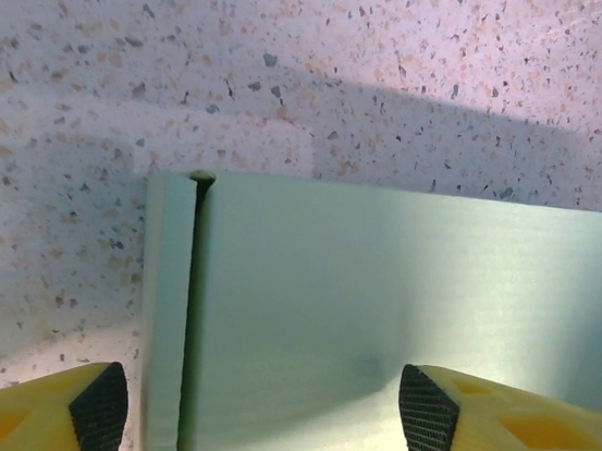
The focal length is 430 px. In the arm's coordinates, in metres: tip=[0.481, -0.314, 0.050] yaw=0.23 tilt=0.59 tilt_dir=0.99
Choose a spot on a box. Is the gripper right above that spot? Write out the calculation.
Box: at (295, 291)
Going straight down, the gripper lands at: (263, 386)
Error right in the image ≈ 0.003 m
Error up in the image ≈ 0.023 m
Image right, in the arm's axes = (cos(yaw), sin(yaw)) = (cos(0.23), sin(0.23)) = (0.974, 0.228)
Image up, in the arm's axes = (-sin(yaw), cos(yaw)) = (-0.228, 0.974)
Move = error right * image right + error up * image up = 0.003 * (0.974, 0.228) + 0.023 * (-0.228, 0.974) = (-0.002, 0.023) m
Target = tip + move = (0.481, -0.314) + (-0.002, 0.023) = (0.479, -0.291) m
Length of the move = sqrt((-0.002)^2 + 0.023^2) = 0.023 m
Lined up (within 0.02 m)? 0.023 >= 0.02, so no
